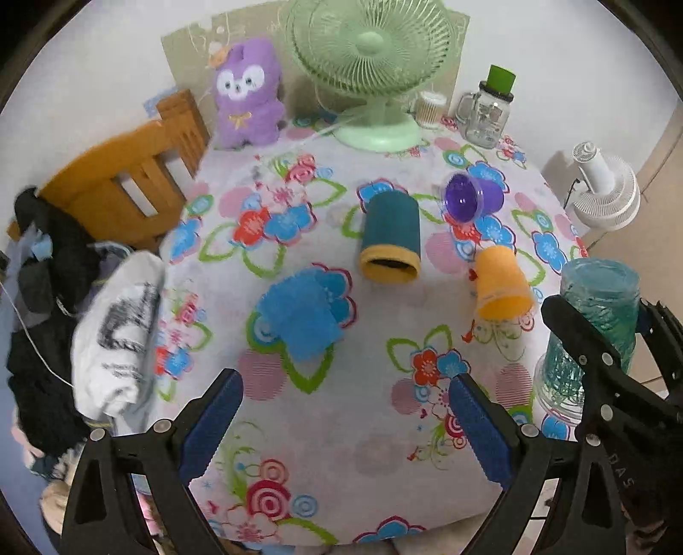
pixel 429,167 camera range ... 0.39 m.
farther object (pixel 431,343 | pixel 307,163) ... Pixel 307,163.
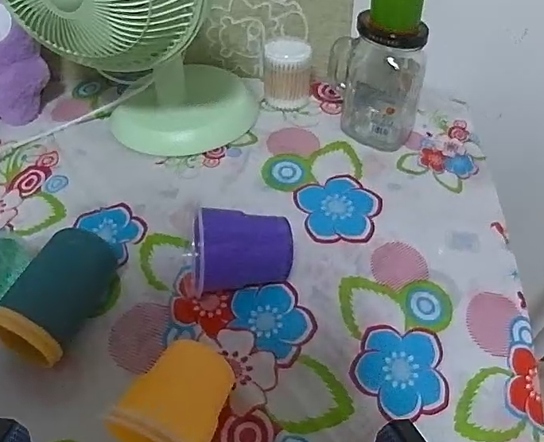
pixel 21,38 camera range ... 0.52 m.
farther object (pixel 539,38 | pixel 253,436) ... Pixel 539,38.
